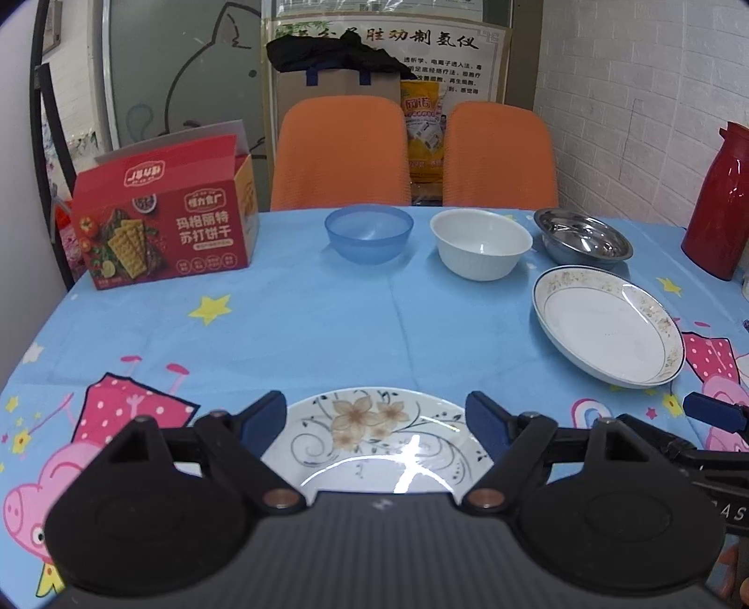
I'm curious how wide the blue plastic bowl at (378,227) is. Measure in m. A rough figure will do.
0.08 m
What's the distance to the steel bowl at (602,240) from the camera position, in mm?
407 mm
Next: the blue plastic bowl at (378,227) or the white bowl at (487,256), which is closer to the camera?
the white bowl
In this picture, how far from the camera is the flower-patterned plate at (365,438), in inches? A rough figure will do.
8 in
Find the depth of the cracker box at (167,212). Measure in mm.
309 mm
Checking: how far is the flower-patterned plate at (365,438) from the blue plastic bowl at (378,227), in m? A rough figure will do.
0.28 m
